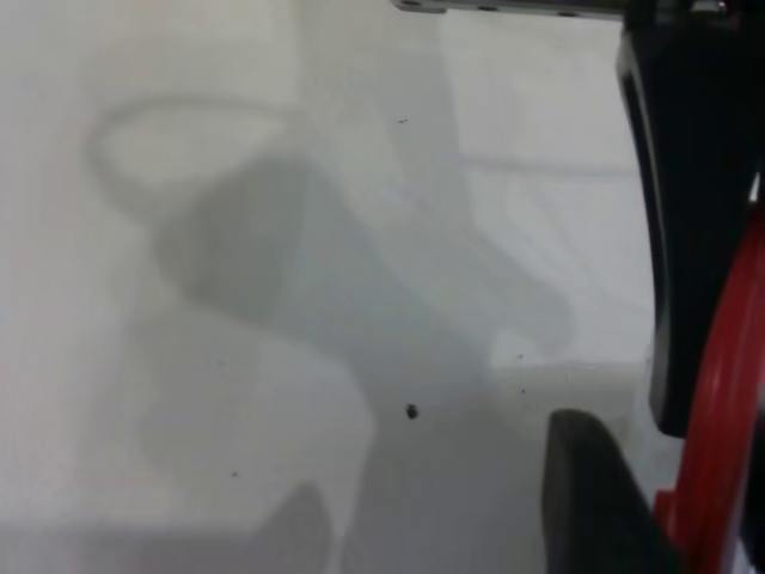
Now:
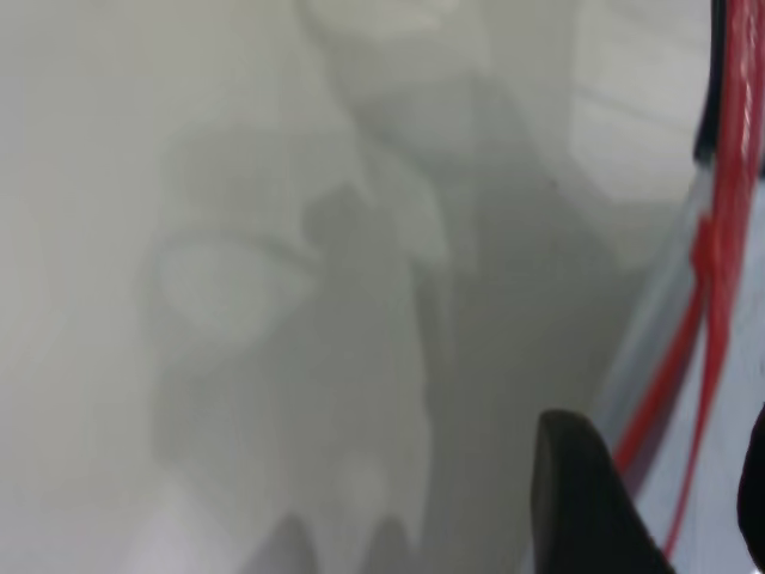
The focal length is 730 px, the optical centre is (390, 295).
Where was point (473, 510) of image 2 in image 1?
[319, 520]
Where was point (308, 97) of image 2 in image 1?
[89, 48]
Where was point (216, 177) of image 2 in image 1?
out of view
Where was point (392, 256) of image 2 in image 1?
[209, 235]
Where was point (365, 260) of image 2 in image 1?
[174, 244]
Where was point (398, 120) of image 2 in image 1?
[208, 66]
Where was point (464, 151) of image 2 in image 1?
[292, 96]
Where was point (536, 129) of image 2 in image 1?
[378, 62]
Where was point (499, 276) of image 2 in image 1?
[341, 243]
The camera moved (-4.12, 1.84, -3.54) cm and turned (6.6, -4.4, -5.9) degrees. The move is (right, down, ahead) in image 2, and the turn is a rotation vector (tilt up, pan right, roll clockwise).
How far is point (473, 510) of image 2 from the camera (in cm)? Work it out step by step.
In image 1: (319, 520)
Lens distortion: small
Without the rotation = (319, 520) rotated by (-6.6, 4.4, 5.9) degrees = (345, 608)
Disparity in x = 345 - 473 = -128 px
Pixels from centre = 345 - 390 = -45 px
Depth = (focal length * move right - pixels from centre * move ahead) / disparity = (730 * (-4.12) - (-45) * (-3.54)) / (-128) = (-3007.6 - 159.3) / (-128) = -3166.9 / (-128) = 24.7 cm
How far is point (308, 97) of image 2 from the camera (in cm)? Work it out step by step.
In image 1: (89, 48)
Lens distortion: small
Without the rotation = (89, 48) rotated by (-6.6, 4.4, 5.9) degrees = (182, 119)
Disparity in x = 182 - 308 = -126 px
Pixels from centre = 182 - 390 = -208 px
Depth = (focal length * move right - pixels from centre * move ahead) / disparity = (730 * (-4.12) - (-208) * (-3.54)) / (-126) = (-3007.6 - 736.32) / (-126) = -3743.92 / (-126) = 29.7 cm
